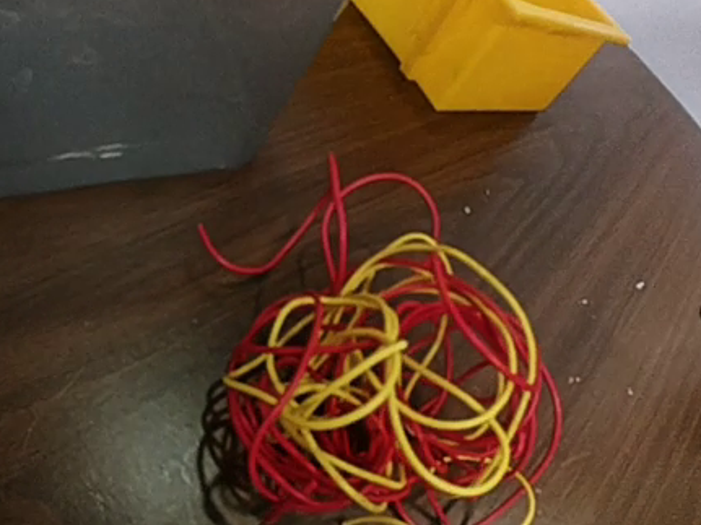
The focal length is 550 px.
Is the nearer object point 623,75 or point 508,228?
point 508,228

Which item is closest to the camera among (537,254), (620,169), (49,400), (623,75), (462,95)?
(49,400)

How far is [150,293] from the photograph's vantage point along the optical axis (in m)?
0.166

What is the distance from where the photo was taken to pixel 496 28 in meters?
0.234

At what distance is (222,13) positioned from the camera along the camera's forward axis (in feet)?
0.413

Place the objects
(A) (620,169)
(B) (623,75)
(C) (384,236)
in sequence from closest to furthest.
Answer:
(C) (384,236) → (A) (620,169) → (B) (623,75)

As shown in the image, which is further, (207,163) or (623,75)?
(623,75)

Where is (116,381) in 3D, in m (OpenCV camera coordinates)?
(-0.068, 0.034, 0.146)

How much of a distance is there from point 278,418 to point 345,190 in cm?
11.7

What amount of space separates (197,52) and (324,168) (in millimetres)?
96

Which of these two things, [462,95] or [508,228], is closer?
[508,228]

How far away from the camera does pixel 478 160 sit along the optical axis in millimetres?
277

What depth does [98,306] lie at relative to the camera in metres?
0.156

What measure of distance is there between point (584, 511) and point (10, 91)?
24.3 centimetres

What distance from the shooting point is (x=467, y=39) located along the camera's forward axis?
0.249 metres

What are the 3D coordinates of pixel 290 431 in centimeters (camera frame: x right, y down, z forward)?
(-1.4, 4.0, 12.6)

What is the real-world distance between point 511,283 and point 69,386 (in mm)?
184

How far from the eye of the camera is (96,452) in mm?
133

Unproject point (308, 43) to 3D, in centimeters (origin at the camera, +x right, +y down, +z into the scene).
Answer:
(-1.2, -6.6, 15.6)

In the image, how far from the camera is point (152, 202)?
0.183 meters

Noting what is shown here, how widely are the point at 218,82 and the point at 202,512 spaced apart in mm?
124

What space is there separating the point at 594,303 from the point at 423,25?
0.163 meters

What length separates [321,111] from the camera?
24.5cm
